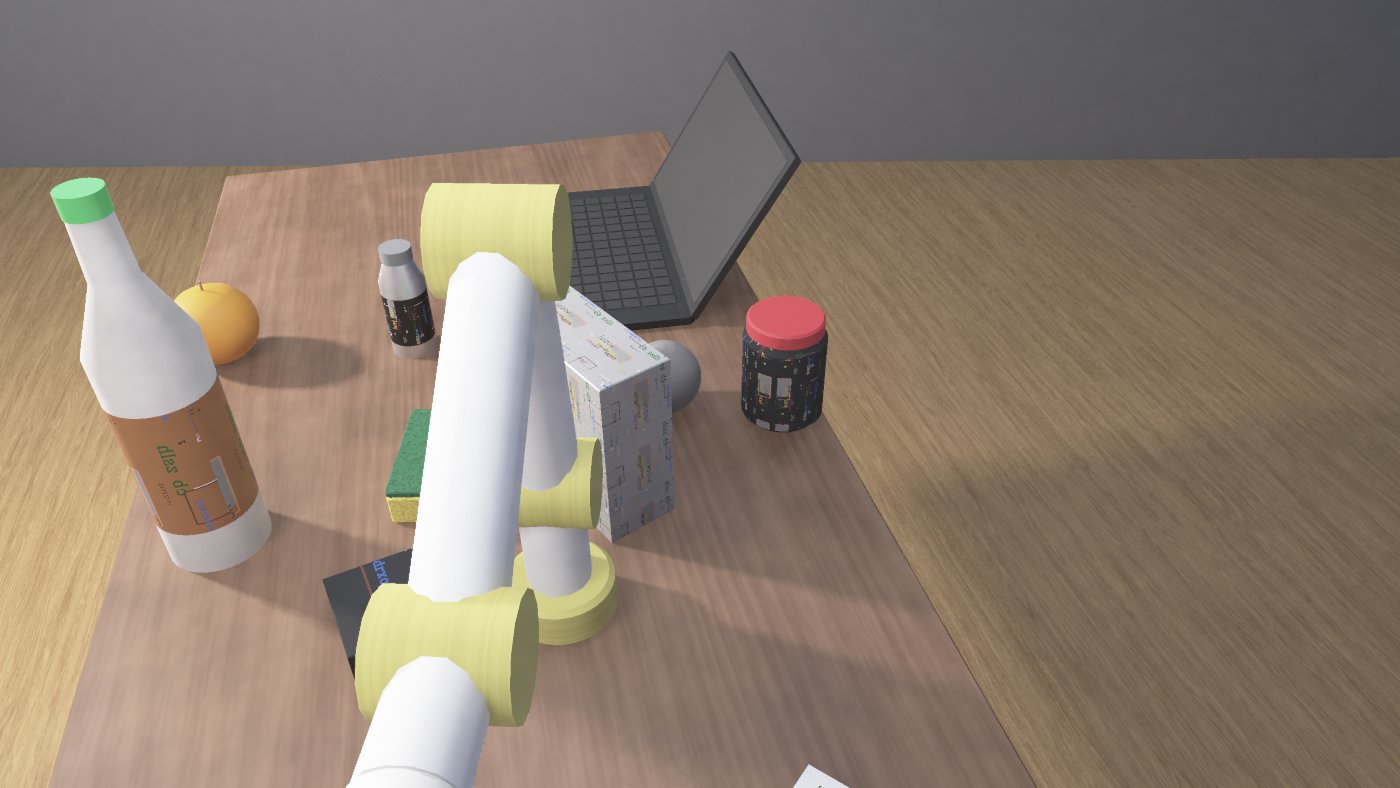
Prompt: What distance is the laptop located at [684, 211] from the camera at?
(A) 39.5 cm (B) 194.9 cm (C) 67.3 cm (D) 114.5 cm
Response: D

Prompt: How much is the distance from the laptop located at [684, 211] to the bottle located at [161, 395]?
(A) 87.4 cm (B) 123.1 cm (C) 44.0 cm (D) 62.0 cm
Response: D

Prompt: Camera distance of the jar located at [784, 363]?
(A) 58.5 cm (B) 84.6 cm (C) 122.4 cm (D) 40.4 cm
Response: B

Prompt: Camera distance of point [1301, 361]?
(A) 538.2 cm (B) 367.9 cm (C) 251.5 cm
Response: C

Prompt: How far back from the lens is the bottle located at [161, 395]?
(A) 15.9 cm (B) 32.8 cm (C) 67.3 cm
Response: C

Prompt: Need to know the nearer one: point [407, 233] or point [444, 650].
(A) point [407, 233] (B) point [444, 650]
Response: B

Prompt: Give me the depth of point [595, 237].
(A) 57.0 cm (B) 116.7 cm (C) 167.0 cm (D) 81.6 cm
Response: B

Prompt: What's the distance from my viewpoint to point [142, 84]?
(A) 332.5 cm (B) 51.0 cm (C) 178.0 cm (D) 95.3 cm
Response: A

